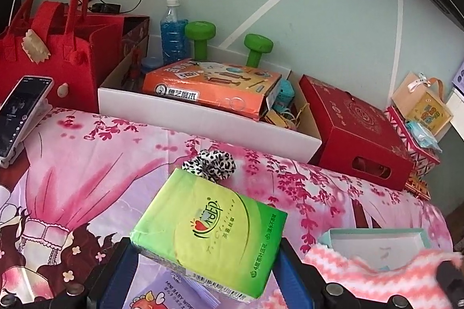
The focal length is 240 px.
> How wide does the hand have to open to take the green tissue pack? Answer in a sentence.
From the image, the width of the green tissue pack is estimated at 6.3 cm.
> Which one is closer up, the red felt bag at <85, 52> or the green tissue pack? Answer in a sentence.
Of the red felt bag at <85, 52> and the green tissue pack, the camera is closer to the green tissue pack.
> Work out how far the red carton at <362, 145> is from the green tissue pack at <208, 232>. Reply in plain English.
Straight-line distance, the red carton at <362, 145> to the green tissue pack at <208, 232>: 52.5 cm.
